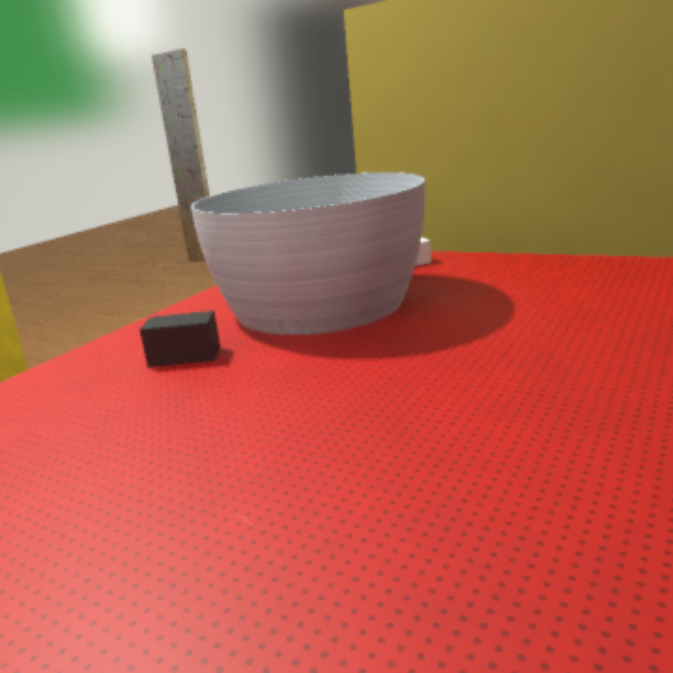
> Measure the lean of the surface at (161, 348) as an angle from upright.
0 deg.
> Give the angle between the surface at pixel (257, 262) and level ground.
81 deg.
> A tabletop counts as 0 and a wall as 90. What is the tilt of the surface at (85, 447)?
0 deg.
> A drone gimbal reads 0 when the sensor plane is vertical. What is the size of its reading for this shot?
21 deg.
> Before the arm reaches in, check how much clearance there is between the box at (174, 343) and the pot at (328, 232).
3.5 centimetres.
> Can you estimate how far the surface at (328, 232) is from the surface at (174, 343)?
18.2 centimetres.
